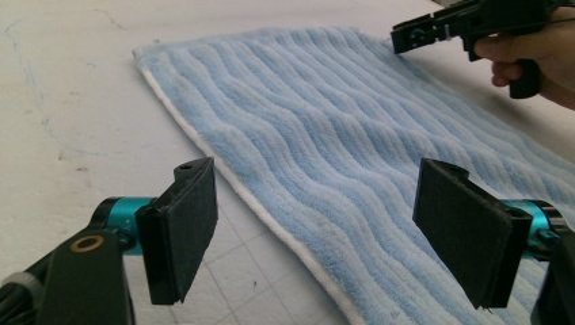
Operator: Work out which of the spot at pixel 307,142 and the spot at pixel 516,61 is closer to the camera.
Robot: The spot at pixel 307,142
Operator: For this image, determine the depth of the spot at pixel 354,121.
Robot: 9.2 inches
Operator: So how far away from us is the spot at pixel 137,293 in this picture?
Robot: 4.7 inches
Operator: Checking: how far is the spot at pixel 330,111 from my camera right now?
Robot: 9.3 inches
Operator: Please report the distance between the lens and the spot at pixel 440,233.
Robot: 3.5 inches
Operator: For this image, is the spot at pixel 534,30 less than 7 inches away from the camera?
Robot: Nope
Operator: Not the pixel distance, the real one: how far is the spot at pixel 440,233 from the spot at pixel 534,30?
Robot: 10.8 inches
Operator: Now find how far the spot at pixel 354,121 is from the spot at pixel 516,61.
Robot: 7.0 inches
